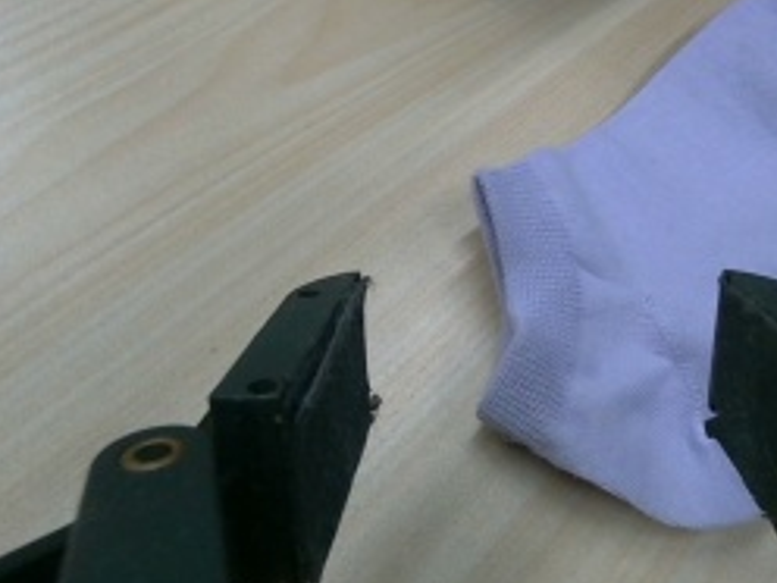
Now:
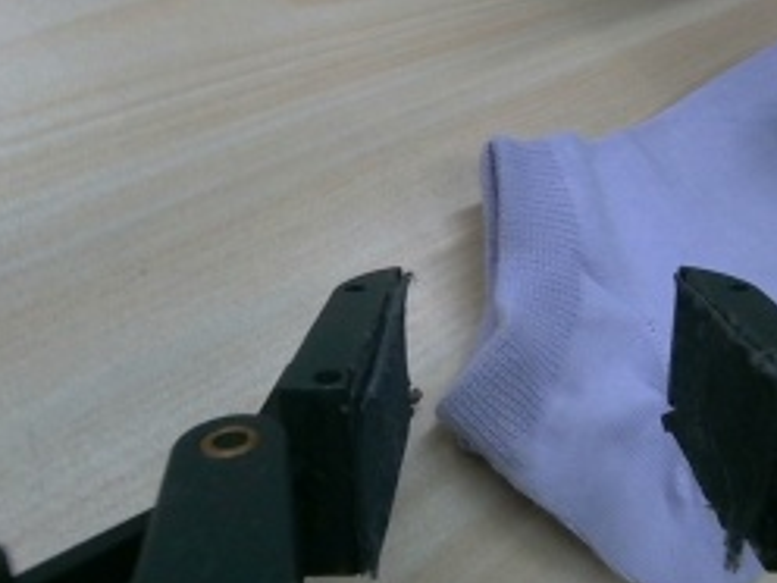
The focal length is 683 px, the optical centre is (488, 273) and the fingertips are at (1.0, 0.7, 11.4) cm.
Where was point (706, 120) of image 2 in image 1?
[669, 99]
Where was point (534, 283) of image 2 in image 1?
[538, 289]
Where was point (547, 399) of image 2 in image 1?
[567, 386]
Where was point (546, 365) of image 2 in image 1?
[561, 357]
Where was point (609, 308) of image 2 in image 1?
[609, 295]
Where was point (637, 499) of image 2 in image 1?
[664, 454]
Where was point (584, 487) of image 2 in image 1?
[614, 454]
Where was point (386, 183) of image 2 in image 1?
[397, 226]
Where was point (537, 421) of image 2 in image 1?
[562, 406]
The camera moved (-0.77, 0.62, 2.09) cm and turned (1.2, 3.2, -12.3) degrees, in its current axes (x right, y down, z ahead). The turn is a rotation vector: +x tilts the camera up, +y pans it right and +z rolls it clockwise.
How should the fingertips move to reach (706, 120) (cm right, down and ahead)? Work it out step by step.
Match in image 1: (669, 99)
Lens distortion: small
Without the rotation = (669, 99) rotated by (-1.2, -3.2, 12.3) degrees = (659, 154)
Parallax in x = 659 − 706 = -47 px
Pixels from centre = 659 − 488 = 171 px
Depth = (focal length × move right − pixels from centre × move ahead) / parallax = (683 × (-0.77) − 171 × 2.09) / (-47) = (-525.91 − 357.39) / (-47) = -883.3 / (-47) = 18.8 cm
Right of the camera = (x − centre x) × depth / focal length = (706 − 488) × 18.8 / 683 = 6.0 cm
Down from the camera = (y − centre y) × depth / focal length = (120 − 273) × 18.8 / 683 = -4.2 cm
Offset = (right, down, depth) − fingertips = (6.0, -4.2, 18.8) − (1.0, 0.7, 11.4) = (5.0, -4.9, 7.4) cm
Between the fingers? no
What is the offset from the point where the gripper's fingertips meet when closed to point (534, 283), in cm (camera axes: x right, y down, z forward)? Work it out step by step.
Match in image 1: (538, 289)
Lens distortion: small
Without the rotation = (538, 289) rotated by (-1.2, -3.2, 12.3) degrees = (494, 309)
Parallax in x = 494 − 534 = -40 px
Pixels from centre = 494 − 488 = 6 px
Depth = (focal length × move right − pixels from centre × move ahead) / parallax = (683 × (-0.77) − 6 × 2.09) / (-40) = (-525.91 − 12.54) / (-40) = -538.45 / (-40) = 13.5 cm
Right of the camera = (x − centre x) × depth / focal length = (534 − 488) × 13.5 / 683 = 0.9 cm
Down from the camera = (y − centre y) × depth / focal length = (283 − 273) × 13.5 / 683 = 0.2 cm
Offset = (right, down, depth) − fingertips = (0.9, 0.2, 13.5) − (1.0, 0.7, 11.4) = (-0.1, -0.5, 2.1) cm
Between the fingers? no
